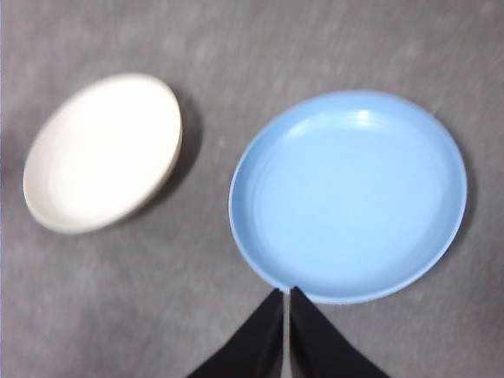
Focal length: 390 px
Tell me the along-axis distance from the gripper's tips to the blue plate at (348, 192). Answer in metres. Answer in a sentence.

The fingertips would draw level with the blue plate at (348, 192) after a forward move of 0.227 m.

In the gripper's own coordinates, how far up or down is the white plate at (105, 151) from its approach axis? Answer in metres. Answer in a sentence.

The gripper's vertical error to the white plate at (105, 151), expressed in its own frame, is 0.032 m down.

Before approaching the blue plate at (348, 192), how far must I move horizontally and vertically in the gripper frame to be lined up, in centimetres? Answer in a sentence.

The in-plane displacement from the gripper axis to the blue plate at (348, 192) amounts to 5.7 cm right and 4.3 cm down.

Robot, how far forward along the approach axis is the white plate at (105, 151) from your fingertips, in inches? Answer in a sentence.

In the gripper's forward direction, the gap from the tips to the white plate at (105, 151) measures 13.4 in.

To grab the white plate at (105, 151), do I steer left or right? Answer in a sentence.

Relative to the end effector, the white plate at (105, 151) falls on the left.

